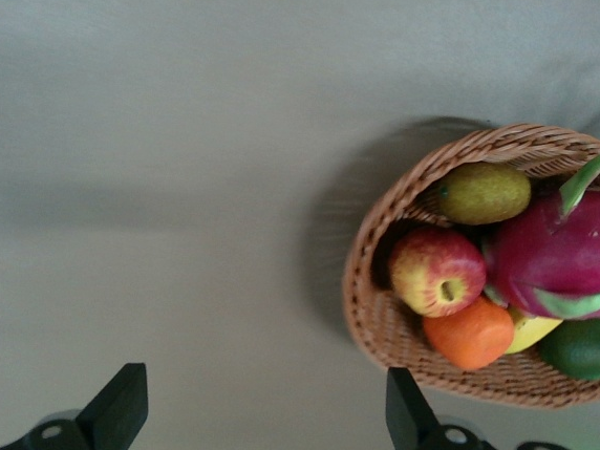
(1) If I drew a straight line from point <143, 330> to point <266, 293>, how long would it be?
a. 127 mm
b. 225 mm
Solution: a
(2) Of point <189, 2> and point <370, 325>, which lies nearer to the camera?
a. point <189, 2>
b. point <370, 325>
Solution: a
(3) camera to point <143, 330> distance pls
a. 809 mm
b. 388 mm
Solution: b
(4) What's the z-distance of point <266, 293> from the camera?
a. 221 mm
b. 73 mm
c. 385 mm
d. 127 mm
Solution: c
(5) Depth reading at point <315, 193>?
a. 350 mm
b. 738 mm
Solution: a
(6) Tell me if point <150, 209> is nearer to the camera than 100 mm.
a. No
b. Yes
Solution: a
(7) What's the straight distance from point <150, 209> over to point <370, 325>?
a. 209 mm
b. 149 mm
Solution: a
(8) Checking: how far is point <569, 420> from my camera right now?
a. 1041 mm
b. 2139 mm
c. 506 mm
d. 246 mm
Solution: c
